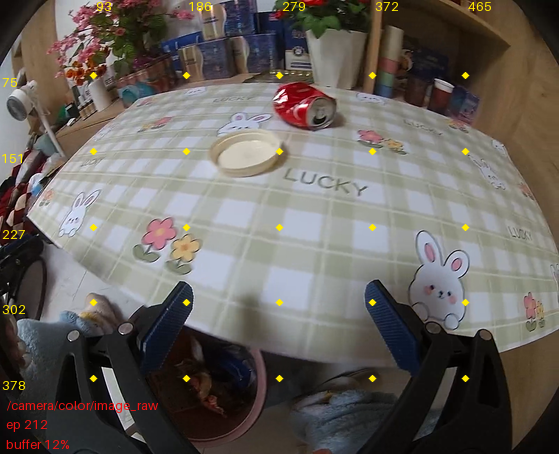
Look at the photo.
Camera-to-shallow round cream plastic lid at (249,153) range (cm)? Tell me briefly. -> Estimated at 26.8 cm.
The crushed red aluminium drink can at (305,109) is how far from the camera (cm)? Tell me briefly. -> 26.9 cm.
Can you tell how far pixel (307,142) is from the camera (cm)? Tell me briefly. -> 28.2 cm.
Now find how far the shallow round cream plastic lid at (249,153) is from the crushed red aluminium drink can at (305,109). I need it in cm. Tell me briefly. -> Somewhere around 10.2 cm.
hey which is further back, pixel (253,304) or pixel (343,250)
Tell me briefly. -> My answer is pixel (343,250).
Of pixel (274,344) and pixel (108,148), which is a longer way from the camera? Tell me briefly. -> Pixel (108,148) is the farther one.
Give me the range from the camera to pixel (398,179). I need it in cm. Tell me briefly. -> It's 23.5 cm away.
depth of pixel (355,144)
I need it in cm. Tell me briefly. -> I'd say 28.0 cm.
